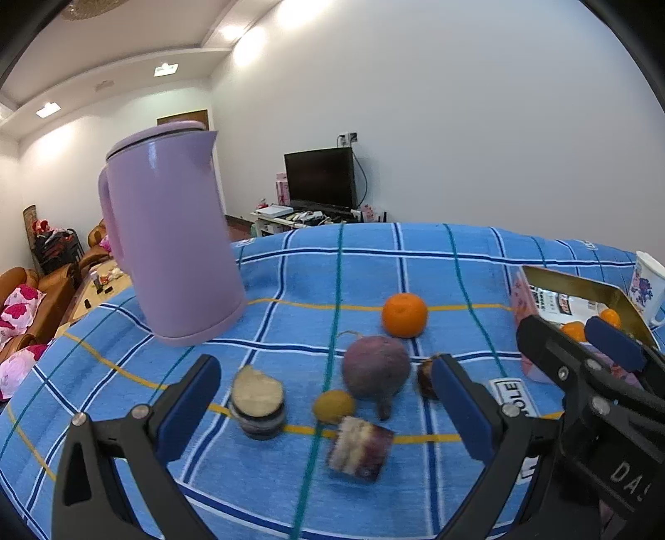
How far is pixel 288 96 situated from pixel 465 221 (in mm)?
1907

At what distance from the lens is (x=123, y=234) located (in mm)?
195

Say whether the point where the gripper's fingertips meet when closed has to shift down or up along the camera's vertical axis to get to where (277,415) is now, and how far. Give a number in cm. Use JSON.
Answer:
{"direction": "down", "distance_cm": 5.1}

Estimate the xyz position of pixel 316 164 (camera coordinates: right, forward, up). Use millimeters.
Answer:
(-65, 1777, 908)

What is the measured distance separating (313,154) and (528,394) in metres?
1.960

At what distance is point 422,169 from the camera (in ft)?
4.343

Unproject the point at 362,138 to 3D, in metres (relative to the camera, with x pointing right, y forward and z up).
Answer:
(0.257, 1.537, 1.012)

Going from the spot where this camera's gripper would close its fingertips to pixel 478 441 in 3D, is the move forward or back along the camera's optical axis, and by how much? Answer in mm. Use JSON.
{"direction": "back", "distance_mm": 69}

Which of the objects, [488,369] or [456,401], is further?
[488,369]

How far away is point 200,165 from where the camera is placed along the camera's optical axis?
0.679 feet

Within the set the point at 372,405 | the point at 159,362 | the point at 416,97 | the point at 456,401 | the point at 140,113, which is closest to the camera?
the point at 456,401

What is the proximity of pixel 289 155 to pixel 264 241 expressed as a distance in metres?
1.900

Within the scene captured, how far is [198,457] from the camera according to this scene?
0.430 feet

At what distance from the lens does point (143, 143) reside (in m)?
0.158

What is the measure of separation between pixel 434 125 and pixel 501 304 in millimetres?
1331

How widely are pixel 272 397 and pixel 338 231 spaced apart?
0.260 metres

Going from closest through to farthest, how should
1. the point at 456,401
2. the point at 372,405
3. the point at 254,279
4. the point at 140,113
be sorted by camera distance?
the point at 456,401, the point at 372,405, the point at 254,279, the point at 140,113

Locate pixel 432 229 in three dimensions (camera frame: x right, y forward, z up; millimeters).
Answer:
(152, 333, 78)

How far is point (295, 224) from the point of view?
6.153 ft

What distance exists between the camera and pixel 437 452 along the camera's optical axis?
0.423 feet

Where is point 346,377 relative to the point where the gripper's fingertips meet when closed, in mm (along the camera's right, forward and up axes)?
(15, 41, -31)

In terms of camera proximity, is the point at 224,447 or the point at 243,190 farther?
the point at 243,190

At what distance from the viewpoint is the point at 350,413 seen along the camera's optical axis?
0.158m

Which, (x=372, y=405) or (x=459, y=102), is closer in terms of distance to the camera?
(x=372, y=405)

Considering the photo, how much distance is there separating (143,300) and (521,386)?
383mm

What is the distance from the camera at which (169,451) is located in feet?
0.187

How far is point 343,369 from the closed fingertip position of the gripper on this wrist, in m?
0.052
